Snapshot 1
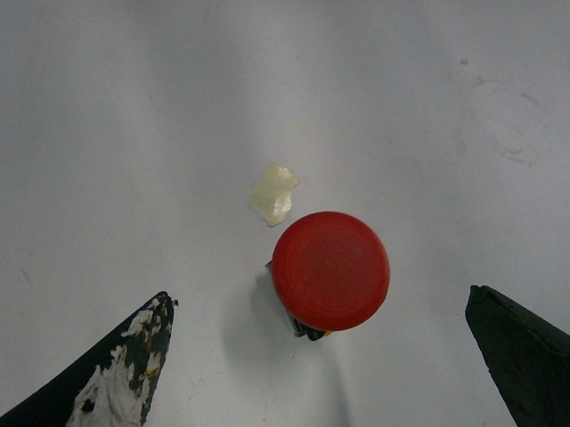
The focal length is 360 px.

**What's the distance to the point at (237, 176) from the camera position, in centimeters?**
19.3

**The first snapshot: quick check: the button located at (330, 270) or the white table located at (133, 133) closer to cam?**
button

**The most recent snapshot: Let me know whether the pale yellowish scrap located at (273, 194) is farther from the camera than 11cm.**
yep

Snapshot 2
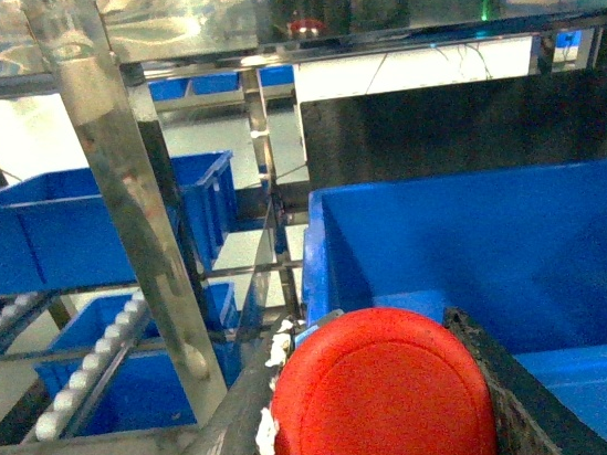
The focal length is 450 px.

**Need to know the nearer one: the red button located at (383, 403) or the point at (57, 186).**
red button located at (383, 403)

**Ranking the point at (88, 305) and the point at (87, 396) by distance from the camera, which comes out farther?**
point at (88, 305)

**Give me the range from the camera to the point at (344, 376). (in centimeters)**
6.8

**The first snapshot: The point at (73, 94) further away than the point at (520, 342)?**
yep

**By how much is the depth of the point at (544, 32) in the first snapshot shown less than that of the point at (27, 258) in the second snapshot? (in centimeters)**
50.6

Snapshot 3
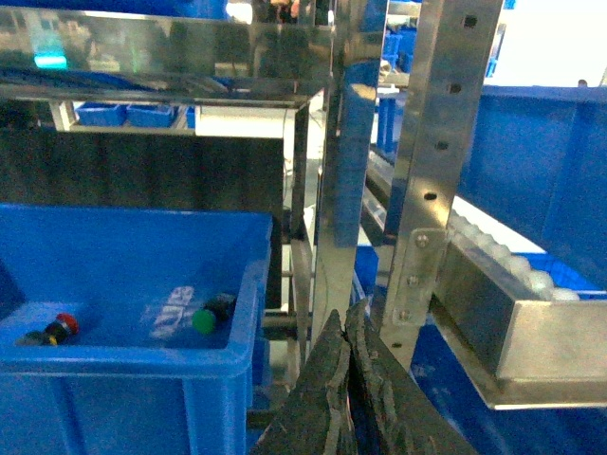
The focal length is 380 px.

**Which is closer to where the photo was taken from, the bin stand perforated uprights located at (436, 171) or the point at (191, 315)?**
bin stand perforated uprights located at (436, 171)

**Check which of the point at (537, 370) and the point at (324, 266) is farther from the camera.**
point at (324, 266)

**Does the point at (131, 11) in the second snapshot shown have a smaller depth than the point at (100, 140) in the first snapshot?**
nope

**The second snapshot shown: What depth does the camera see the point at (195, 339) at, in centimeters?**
34.6

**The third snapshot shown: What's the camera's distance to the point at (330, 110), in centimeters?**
29.5

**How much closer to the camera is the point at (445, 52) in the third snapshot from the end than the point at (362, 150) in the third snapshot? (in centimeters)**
7.4

